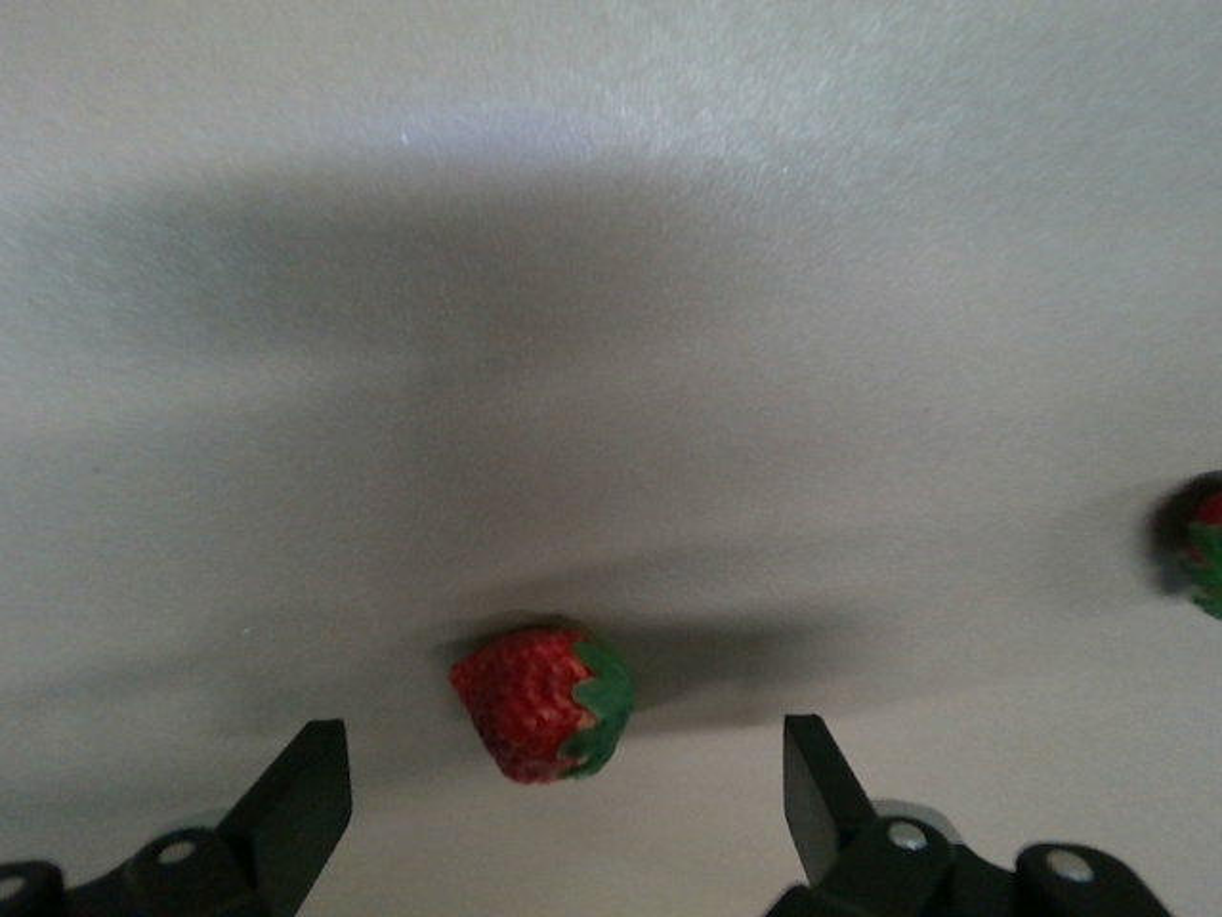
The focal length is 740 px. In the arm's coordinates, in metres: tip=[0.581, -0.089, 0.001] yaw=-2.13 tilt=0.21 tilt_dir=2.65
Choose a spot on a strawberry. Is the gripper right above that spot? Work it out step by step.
Strawberry: pixel (545, 692)
Going straight down, the gripper lands at: (567, 730)
Offset right in the image ≈ -0.003 m
Offset up in the image ≈ 0.015 m
Image right, in the arm's axes = (cos(yaw), sin(yaw)) = (cos(-2.13), sin(-2.13)) = (-0.531, -0.848)
Image up, in the arm's axes = (-sin(yaw), cos(yaw)) = (0.848, -0.531)
Move = offset right × image right + offset up × image up = -0.003 × (-0.531, -0.848) + 0.015 × (0.848, -0.531) = (0.014, -0.005) m
Goal = tip + move = (0.581, -0.089) + (0.014, -0.005) = (0.595, -0.094) m
Distance to move = √(0.014² + (-0.005)²) = 0.015 m
Lined up (within 0.02 m)? 0.015 < 0.02, so yes
